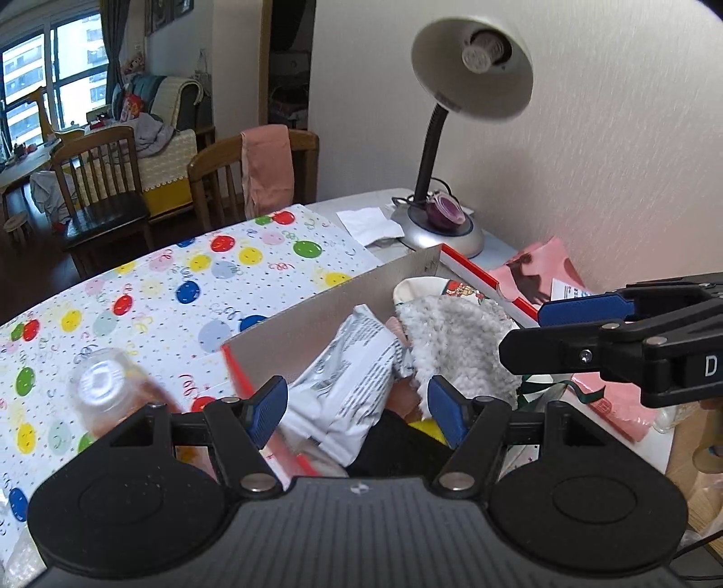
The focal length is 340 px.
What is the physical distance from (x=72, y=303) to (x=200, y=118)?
167.3 centimetres

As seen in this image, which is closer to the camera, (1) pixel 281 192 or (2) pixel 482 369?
(2) pixel 482 369

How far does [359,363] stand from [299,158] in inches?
38.83

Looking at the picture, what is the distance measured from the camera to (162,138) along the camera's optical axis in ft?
4.570

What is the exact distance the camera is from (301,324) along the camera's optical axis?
1.031 feet

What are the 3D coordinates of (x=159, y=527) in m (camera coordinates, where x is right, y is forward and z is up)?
(-0.035, 0.041, -0.039)

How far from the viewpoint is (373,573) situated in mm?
38

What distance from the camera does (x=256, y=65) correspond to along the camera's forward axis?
1.575 m

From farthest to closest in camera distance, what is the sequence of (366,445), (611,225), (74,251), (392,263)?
(74,251) → (611,225) → (392,263) → (366,445)

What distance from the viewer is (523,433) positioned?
84mm

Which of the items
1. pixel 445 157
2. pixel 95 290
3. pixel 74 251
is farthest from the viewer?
pixel 74 251

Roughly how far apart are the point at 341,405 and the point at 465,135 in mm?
648

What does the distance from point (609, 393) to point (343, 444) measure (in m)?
0.366

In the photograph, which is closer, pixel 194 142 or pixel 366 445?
pixel 366 445

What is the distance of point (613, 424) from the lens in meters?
0.335

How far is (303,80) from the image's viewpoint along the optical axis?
297.6cm

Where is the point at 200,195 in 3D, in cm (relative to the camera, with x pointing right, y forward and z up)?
(-44.9, 85.8, 30.1)

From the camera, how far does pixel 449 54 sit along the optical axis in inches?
12.01

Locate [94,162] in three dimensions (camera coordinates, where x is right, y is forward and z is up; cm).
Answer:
(-130.1, 118.1, 68.5)

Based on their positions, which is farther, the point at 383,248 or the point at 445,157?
the point at 445,157

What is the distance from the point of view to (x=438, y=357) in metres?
0.263

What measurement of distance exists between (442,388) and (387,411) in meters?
0.153

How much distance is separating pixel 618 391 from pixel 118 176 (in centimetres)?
198.8
